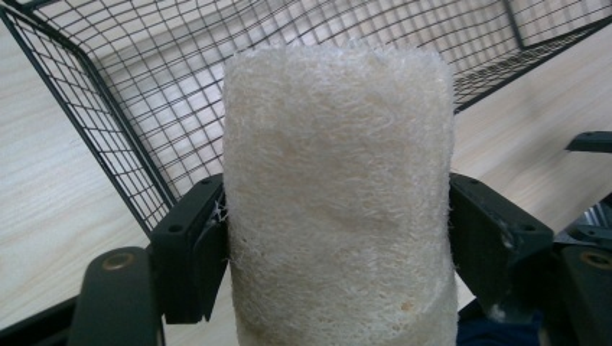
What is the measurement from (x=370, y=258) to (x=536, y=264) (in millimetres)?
35

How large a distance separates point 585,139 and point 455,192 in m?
0.275

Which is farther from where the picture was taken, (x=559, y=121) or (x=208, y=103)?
(x=559, y=121)

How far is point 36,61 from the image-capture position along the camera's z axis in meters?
0.138

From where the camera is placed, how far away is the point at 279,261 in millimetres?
73

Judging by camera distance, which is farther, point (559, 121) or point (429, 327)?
point (559, 121)

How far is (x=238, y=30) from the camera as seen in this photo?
24.0 cm

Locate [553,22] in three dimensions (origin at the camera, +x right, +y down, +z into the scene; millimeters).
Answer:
(256, -156, 322)

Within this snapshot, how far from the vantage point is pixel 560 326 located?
2.38 inches

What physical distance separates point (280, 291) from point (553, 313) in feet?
0.187

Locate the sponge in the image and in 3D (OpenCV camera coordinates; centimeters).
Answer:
[339, 195], at (0.7, 0.5, 6.8)

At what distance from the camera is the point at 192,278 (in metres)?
0.067

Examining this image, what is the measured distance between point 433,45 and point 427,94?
25.8 cm

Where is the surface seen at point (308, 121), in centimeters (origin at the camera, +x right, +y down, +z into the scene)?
(0.0, -1.1, 6.4)

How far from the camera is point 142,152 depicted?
223 millimetres

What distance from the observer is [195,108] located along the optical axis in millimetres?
234

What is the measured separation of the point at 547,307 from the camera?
0.214 ft

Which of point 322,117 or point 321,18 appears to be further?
point 321,18
